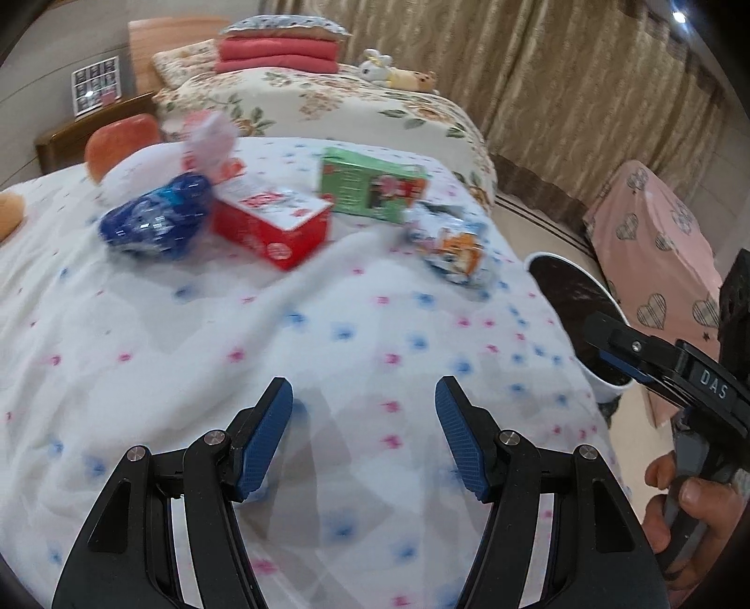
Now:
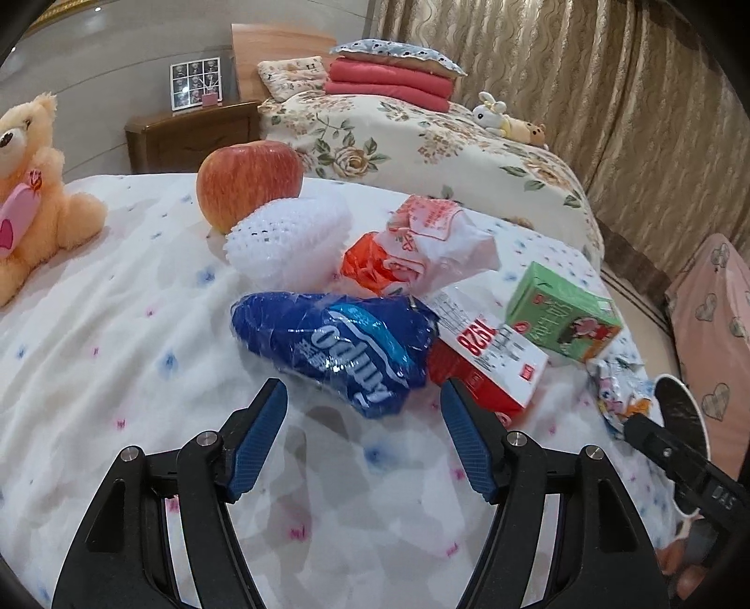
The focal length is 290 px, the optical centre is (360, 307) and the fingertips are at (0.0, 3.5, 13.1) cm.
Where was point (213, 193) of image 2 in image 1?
[95, 162]
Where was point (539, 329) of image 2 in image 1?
[345, 198]
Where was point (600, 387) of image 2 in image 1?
[411, 231]
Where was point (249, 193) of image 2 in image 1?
[120, 151]
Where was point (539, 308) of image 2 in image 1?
[334, 178]
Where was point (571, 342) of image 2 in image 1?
[383, 206]
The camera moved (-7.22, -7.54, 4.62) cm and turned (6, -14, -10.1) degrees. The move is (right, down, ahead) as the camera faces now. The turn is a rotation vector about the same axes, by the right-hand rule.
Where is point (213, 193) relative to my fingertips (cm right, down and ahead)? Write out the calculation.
Match in image 1: (95, 162)
Lens distortion: too large to triangulate
Depth ≈ 18.3 cm
Right of the camera ≈ -11.0 cm
Down from the camera ≈ -8.5 cm
From the fingertips = (right, down, depth) − fingertips = (-11.0, -8.5, 18.3) − (0.0, 3.5, 13.1) = (-11.0, -12.0, 5.2) cm
Would closing now pinch that exact spot? no
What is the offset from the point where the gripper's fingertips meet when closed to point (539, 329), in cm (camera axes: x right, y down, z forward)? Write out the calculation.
Match in image 1: (345, 198)
Lens distortion: too large to triangulate
Depth ≈ 17.7 cm
Right of the camera ≈ 12.6 cm
Down from the camera ≈ 1.5 cm
From the fingertips = (right, down, depth) − fingertips = (12.6, 1.5, 17.7) − (0.0, 3.5, 13.1) = (12.6, -2.0, 4.6) cm
Would closing now pinch that exact spot? no
